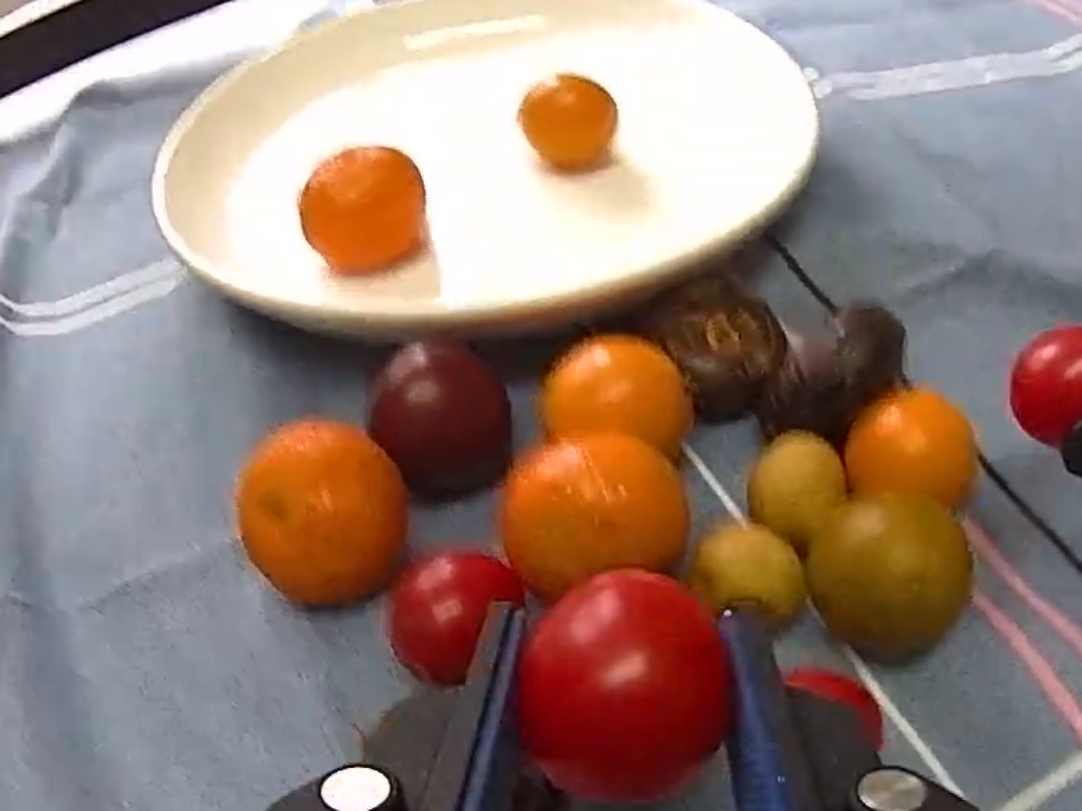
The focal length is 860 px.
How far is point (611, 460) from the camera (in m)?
0.19
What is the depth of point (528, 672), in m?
0.10
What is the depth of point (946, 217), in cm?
30.7
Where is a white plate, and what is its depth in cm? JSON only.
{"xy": [420, 74], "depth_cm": 37.8}
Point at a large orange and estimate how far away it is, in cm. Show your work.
Pixel: (320, 488)
Edges: (321, 420), (321, 606)
Apparent size = 606 - 420 = 186 px
Real size: about 4.5 cm
Distance from the camera = focal length * real size / apparent size = 860 * 4.5 / 186 = 20.8 cm
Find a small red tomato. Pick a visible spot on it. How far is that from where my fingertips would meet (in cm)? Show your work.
Where the fingertips would meet: pixel (618, 642), depth: about 13.1 cm
Small red tomato: pixel (620, 675), depth: about 10.0 cm
Ahead = object depth - fingertip depth = 10.0 - 13.1 = -3.1 cm
Right of the fingertips: about 0.0 cm
Down from the fingertips: about -0.4 cm
Straight-line distance = sqrt(ahead^2 + right^2 + down^2) = sqrt((-3.1)^2 + 0.0^2 + (-0.4)^2) = 3.1 cm
